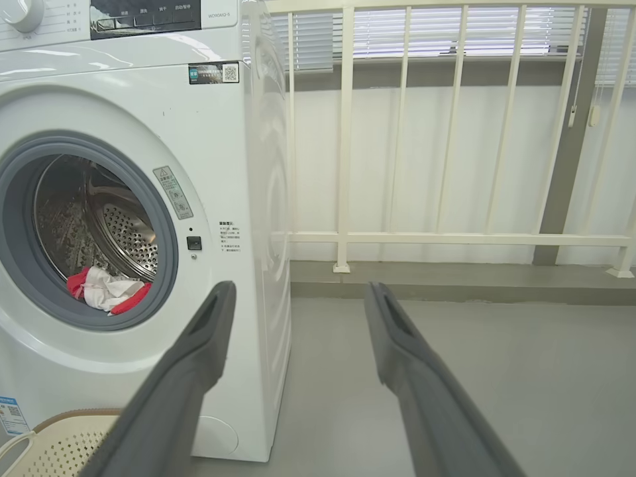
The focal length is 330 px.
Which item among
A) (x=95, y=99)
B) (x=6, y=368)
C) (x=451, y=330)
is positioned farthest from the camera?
(x=451, y=330)

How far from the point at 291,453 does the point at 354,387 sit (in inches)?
9.24

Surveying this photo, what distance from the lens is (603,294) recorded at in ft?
3.898

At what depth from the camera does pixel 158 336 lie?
533 mm

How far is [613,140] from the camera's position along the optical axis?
1187 millimetres

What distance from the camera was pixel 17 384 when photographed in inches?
21.82

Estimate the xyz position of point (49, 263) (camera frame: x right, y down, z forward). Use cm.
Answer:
(-51.3, 4.8, 56.9)

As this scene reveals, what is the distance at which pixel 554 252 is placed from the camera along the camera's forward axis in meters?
1.424

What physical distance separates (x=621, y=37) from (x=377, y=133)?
83.1 cm

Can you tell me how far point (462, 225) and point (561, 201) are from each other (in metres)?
0.369

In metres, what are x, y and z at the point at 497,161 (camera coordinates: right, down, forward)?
(0.664, -0.286, 1.256)

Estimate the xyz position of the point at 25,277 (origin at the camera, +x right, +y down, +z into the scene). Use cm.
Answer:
(-50.2, 6.7, 50.5)

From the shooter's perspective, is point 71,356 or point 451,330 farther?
point 451,330

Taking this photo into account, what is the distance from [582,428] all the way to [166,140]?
37.42 inches

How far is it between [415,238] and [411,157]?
313mm

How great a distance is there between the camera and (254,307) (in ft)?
1.620

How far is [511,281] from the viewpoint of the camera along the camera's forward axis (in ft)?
4.167

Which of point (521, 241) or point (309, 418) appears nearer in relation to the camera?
point (309, 418)

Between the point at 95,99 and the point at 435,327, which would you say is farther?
the point at 435,327

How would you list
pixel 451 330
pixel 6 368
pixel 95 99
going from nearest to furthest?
pixel 95 99 → pixel 6 368 → pixel 451 330

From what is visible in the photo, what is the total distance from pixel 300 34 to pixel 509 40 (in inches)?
28.60

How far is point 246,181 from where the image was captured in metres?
0.435

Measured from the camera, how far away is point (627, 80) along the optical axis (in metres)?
1.085
